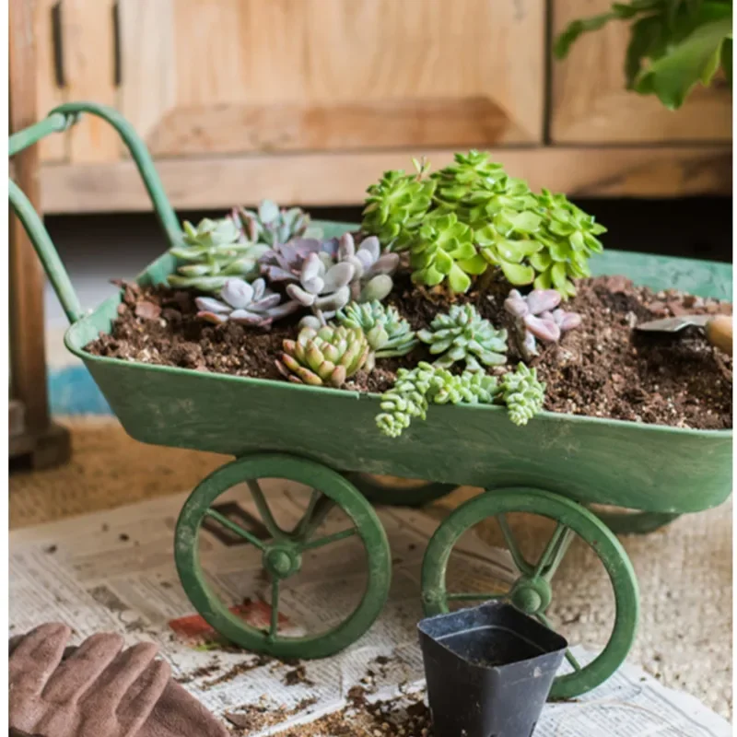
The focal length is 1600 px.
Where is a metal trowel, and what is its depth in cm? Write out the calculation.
Pixel: (705, 321)
Endpoints: (636, 325), (731, 332)
Apparent size = sqrt((731 - 636)**2 + (332 - 325)**2) = 95 px
Real size ~ 6.0 cm
Distance = focal length * real size / apparent size = 1600 * 6.0 / 95 = 101.1 cm
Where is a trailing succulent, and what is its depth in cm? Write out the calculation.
Pixel: (482, 228)
Endpoints: (368, 204), (600, 250)
Apparent size = sqrt((600 - 368)**2 + (250 - 204)**2) = 237 px
Real size ~ 15.3 cm
Distance = focal length * real size / apparent size = 1600 * 15.3 / 237 = 103.3 cm
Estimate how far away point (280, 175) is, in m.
1.469
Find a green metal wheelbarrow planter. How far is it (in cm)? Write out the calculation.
Pixel: (424, 451)
Endpoints: (64, 341), (728, 496)
Apparent size = sqrt((728 - 64)**2 + (496 - 341)**2) = 682 px
Real size ~ 42.5 cm
Distance = focal length * real size / apparent size = 1600 * 42.5 / 682 = 99.7 cm
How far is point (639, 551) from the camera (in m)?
1.176
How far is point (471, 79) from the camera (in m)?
1.473
